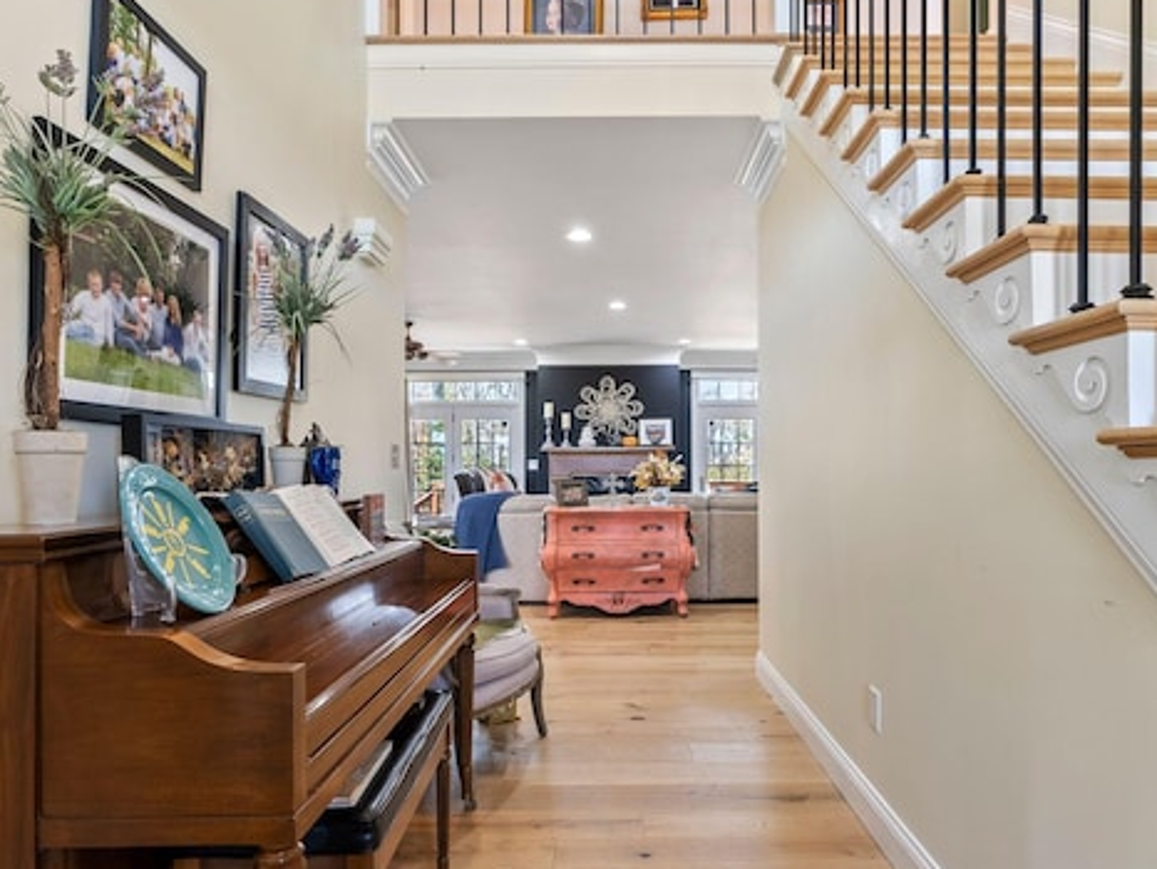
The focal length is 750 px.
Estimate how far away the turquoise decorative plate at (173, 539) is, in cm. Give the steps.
Edge pixels: (122, 469), (229, 608)
True span ~ 27.0 cm
Span in the image = sqrt((229 - 122)**2 + (608 - 469)**2) = 175 px
Depth = focal length * true span / span in the image = 750 * 27.0 / 175 = 115.7 cm
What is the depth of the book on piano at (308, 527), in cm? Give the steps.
Edge pixels: (224, 498), (374, 550)
True span ~ 33.1 cm
Span in the image = sqrt((374 - 224)**2 + (550 - 498)**2) = 159 px
Depth = focal length * true span / span in the image = 750 * 33.1 / 159 = 156.1 cm
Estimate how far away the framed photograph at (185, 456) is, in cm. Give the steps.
Edge pixels: (121, 447), (265, 460)
True span ~ 31.2 cm
Span in the image = sqrt((265 - 121)**2 + (460 - 447)**2) = 145 px
Depth = focal length * true span / span in the image = 750 * 31.2 / 145 = 161.4 cm
